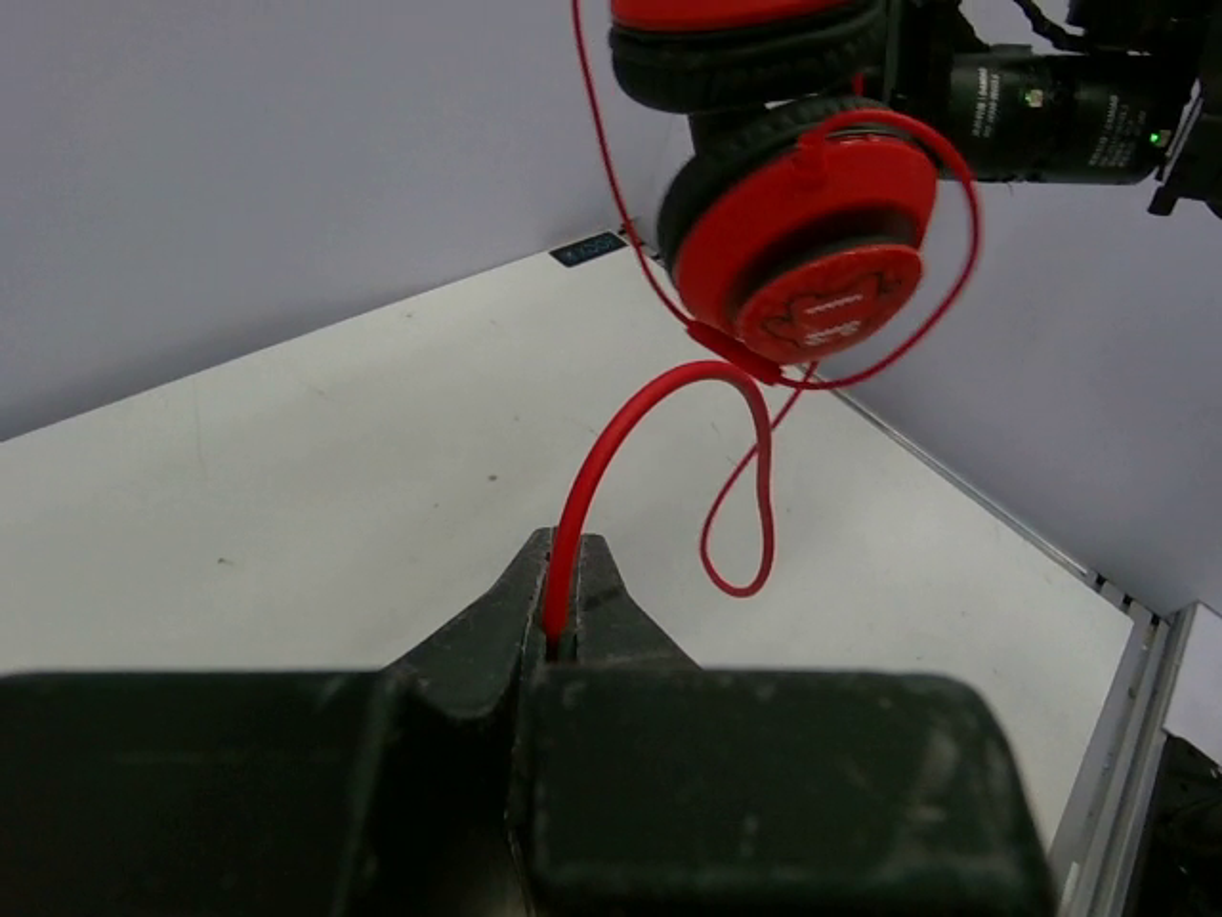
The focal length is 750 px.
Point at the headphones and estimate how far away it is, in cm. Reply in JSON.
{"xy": [795, 218], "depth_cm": 21.3}
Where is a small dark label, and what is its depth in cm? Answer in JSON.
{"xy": [604, 243], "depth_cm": 89.7}
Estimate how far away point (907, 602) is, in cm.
64.5
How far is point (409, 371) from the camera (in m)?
0.67
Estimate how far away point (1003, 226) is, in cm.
70.3
